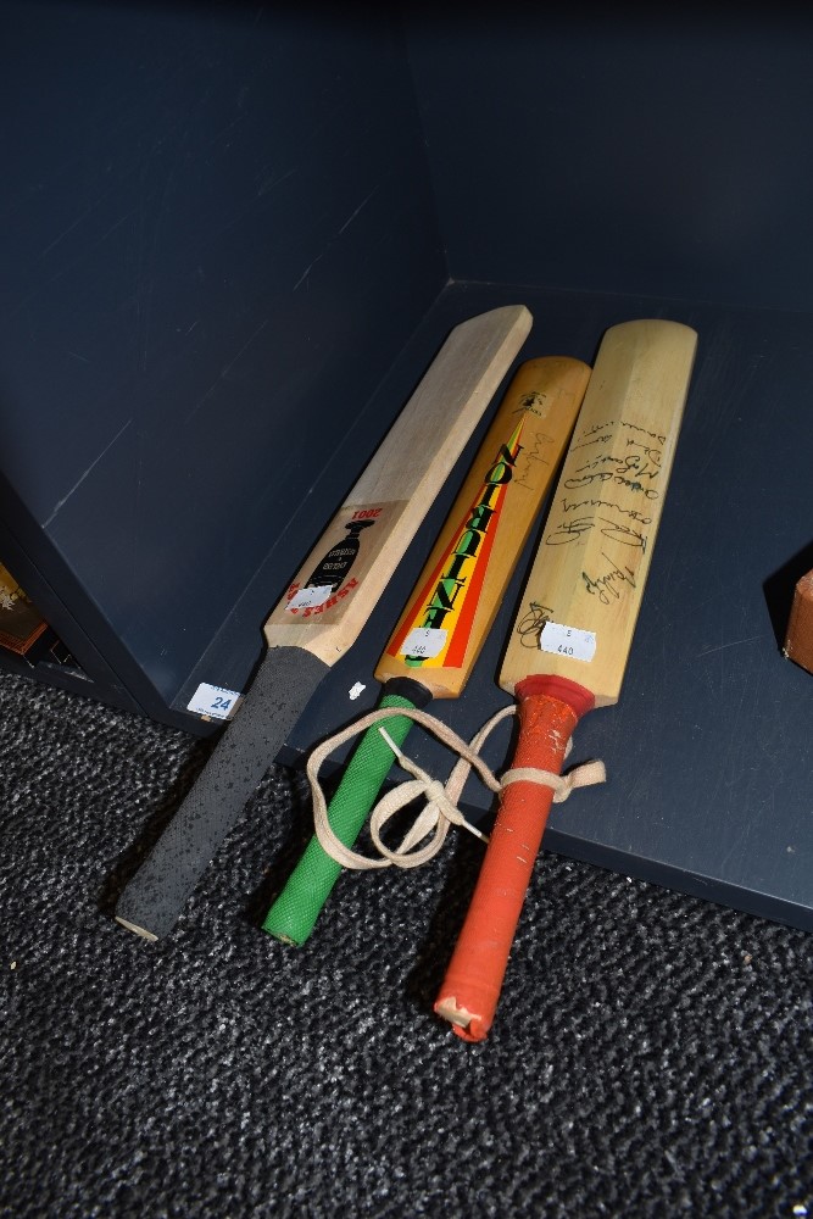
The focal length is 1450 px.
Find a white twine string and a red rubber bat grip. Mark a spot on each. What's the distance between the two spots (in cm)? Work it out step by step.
White twine string: pixel (428, 789), depth ≈ 69.3 cm
Red rubber bat grip: pixel (508, 858), depth ≈ 64.4 cm
Difference across the image ≈ 4.3 cm
Depth difference = 69.3 − 64.4 = 4.9 cm
Total distance = √(difference across the image² + depth difference²) = √(4.3² + 4.9²) = 6.5 cm
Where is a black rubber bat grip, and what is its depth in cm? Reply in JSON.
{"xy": [221, 791], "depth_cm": 68.5}
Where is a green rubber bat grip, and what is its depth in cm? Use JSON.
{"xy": [345, 827], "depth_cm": 68.5}
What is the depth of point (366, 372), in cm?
91.8
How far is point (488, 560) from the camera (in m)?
0.77
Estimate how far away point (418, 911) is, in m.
0.72
